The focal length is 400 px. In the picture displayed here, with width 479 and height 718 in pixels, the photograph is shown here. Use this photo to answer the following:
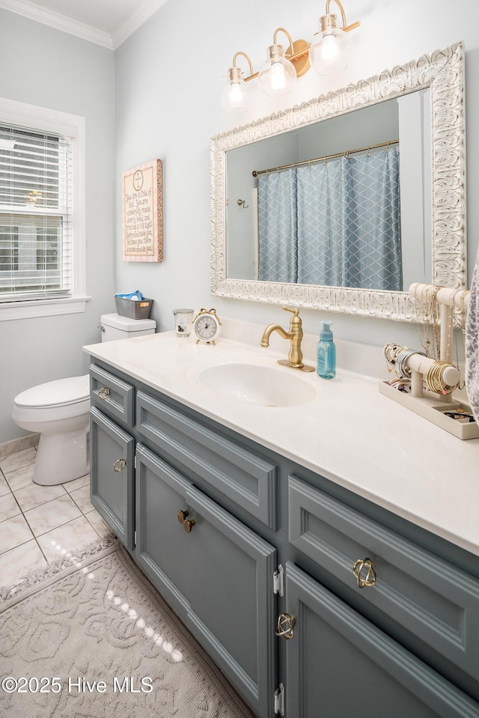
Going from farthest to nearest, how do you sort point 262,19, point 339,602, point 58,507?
point 58,507, point 262,19, point 339,602

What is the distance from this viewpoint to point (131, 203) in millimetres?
2549

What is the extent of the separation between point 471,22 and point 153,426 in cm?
147

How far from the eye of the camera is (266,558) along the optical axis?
914 mm

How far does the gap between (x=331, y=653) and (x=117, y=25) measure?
337cm

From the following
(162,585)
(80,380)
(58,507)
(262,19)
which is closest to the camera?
(162,585)

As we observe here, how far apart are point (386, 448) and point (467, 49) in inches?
42.6

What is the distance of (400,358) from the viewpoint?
1091 millimetres

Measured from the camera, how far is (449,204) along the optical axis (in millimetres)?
1106

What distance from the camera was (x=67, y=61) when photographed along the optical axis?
2512mm

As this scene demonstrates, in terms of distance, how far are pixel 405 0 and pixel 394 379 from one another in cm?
112

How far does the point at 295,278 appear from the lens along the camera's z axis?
5.11 ft

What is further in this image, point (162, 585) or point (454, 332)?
point (162, 585)

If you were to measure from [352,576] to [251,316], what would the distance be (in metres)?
1.24

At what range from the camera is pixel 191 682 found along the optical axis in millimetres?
1200

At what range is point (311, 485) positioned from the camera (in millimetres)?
821

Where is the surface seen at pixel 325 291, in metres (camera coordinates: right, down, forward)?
(0.31, -0.25, 1.45)

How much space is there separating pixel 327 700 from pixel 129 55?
3.29 meters

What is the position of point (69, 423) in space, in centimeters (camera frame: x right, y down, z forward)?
(-95, 36, 220)

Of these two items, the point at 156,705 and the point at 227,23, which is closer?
the point at 156,705

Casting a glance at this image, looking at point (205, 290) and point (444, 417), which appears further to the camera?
point (205, 290)

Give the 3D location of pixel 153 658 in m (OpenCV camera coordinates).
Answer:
(-0.28, 0.96, 1.27)

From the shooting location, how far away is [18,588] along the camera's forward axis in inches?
60.8
